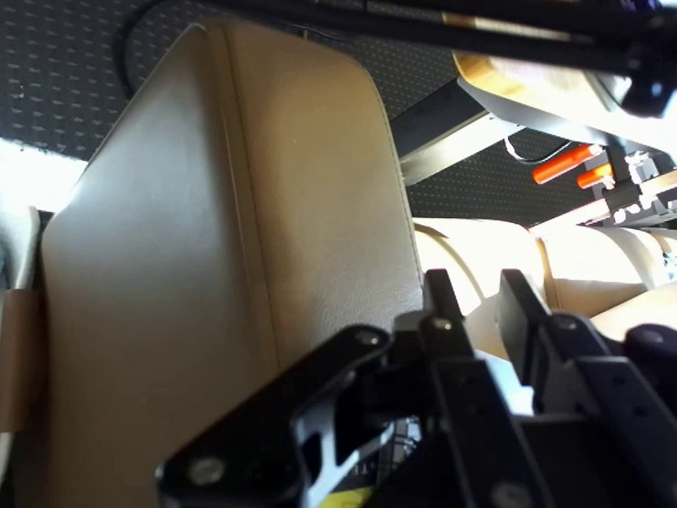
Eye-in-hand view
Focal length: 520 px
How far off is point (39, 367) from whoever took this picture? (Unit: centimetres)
~45.3 centimetres
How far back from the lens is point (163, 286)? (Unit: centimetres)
~26.7 centimetres
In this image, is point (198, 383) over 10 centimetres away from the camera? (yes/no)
yes
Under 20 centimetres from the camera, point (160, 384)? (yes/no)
no
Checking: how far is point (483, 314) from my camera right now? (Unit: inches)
~24.8 inches
